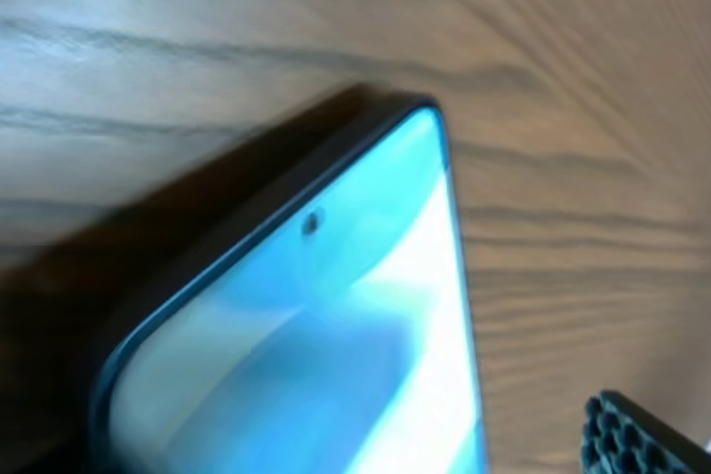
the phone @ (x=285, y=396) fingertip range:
0.013 metres
